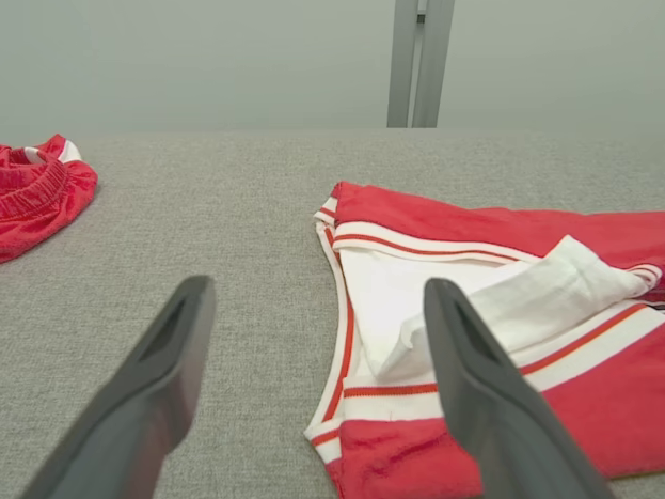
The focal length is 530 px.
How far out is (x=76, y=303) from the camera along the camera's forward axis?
27.6 centimetres

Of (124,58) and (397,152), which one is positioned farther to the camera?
(124,58)

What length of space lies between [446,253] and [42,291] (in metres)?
0.227

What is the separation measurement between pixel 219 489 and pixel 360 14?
699 millimetres

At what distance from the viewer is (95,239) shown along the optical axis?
1.070ft

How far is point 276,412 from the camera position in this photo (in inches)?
8.90

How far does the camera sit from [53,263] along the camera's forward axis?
0.307 meters

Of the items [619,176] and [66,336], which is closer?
[66,336]

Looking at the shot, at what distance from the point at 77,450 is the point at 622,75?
927mm

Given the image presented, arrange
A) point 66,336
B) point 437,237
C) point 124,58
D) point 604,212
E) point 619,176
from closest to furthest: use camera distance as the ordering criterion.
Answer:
point 66,336 → point 437,237 → point 604,212 → point 619,176 → point 124,58

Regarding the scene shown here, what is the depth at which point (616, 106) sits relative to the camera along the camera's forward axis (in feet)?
2.745

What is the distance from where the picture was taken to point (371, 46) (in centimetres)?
77.3

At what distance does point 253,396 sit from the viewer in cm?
23.2

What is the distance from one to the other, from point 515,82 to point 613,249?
584mm

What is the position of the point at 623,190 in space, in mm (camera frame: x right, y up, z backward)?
(209, 42, -385)

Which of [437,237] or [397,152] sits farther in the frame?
[397,152]

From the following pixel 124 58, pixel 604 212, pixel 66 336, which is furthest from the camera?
pixel 124 58

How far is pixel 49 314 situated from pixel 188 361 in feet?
0.737

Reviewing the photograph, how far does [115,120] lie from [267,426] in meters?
0.719

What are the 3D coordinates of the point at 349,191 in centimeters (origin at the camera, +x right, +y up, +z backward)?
(1.0, 3.5, -31.8)

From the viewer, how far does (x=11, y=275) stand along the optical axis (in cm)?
29.7

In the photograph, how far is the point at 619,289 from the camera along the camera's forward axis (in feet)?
0.808

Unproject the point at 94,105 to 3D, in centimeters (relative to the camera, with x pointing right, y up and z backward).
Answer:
(-36.7, 22.3, -79.0)
